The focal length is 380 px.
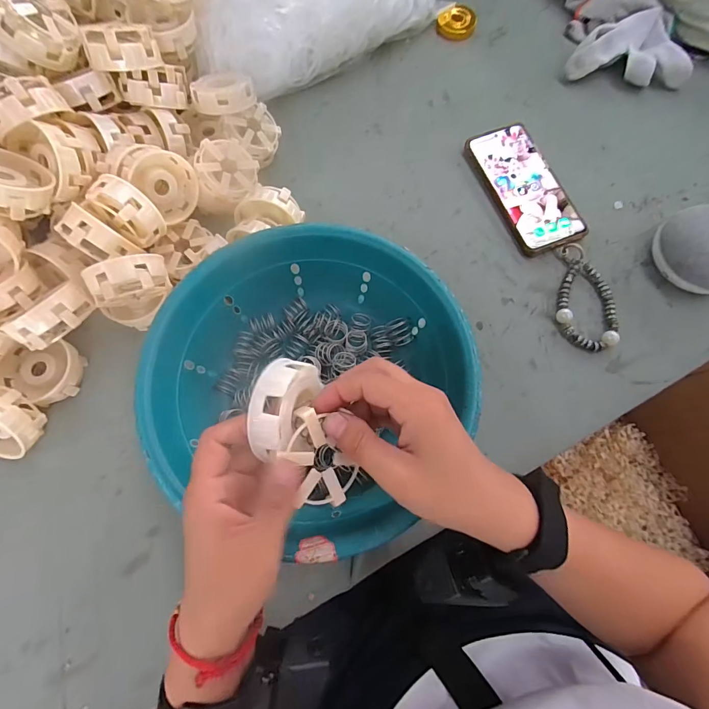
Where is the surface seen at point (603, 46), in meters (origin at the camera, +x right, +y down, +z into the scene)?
(0.315, -0.391, 0.480)

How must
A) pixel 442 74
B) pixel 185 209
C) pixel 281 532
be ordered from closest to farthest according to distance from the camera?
1. pixel 281 532
2. pixel 185 209
3. pixel 442 74

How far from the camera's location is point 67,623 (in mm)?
315

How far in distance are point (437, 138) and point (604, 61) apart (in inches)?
9.59

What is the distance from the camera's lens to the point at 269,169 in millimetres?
449

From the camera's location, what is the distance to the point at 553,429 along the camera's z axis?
1.261ft

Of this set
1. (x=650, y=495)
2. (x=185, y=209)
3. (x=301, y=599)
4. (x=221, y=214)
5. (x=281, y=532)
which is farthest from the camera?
(x=650, y=495)

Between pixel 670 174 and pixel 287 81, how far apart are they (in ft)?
1.573

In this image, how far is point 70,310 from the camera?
1.050ft

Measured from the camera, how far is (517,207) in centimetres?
44.0

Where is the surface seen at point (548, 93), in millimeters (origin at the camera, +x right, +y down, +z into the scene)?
(257, -346, 503)

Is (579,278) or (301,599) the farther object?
(579,278)

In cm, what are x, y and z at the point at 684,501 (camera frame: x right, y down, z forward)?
(78.8, 35.2, 90.4)

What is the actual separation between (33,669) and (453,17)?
0.846 m

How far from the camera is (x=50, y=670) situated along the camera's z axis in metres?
0.306

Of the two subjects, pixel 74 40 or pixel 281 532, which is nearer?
pixel 281 532

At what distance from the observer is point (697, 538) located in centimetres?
88.5

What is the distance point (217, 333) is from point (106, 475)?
6.56 inches

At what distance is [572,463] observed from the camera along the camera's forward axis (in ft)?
3.003

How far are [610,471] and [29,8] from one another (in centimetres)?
118.8

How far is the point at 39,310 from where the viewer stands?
0.304 metres

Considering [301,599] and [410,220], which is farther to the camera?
[410,220]

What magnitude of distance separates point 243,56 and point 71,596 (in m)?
0.563
